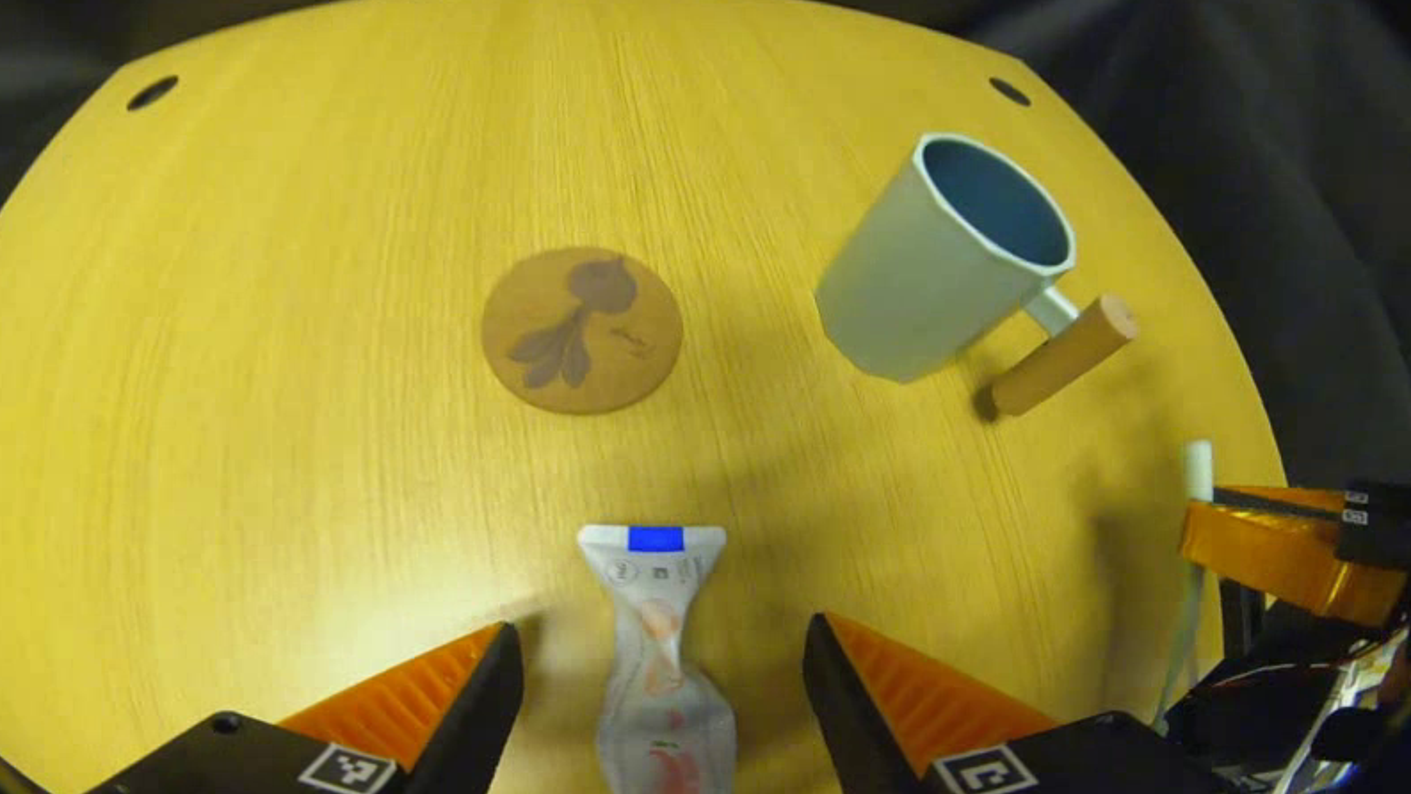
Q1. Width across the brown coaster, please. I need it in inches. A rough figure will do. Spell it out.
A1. Three inches

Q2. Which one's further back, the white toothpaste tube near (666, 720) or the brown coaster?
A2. The brown coaster

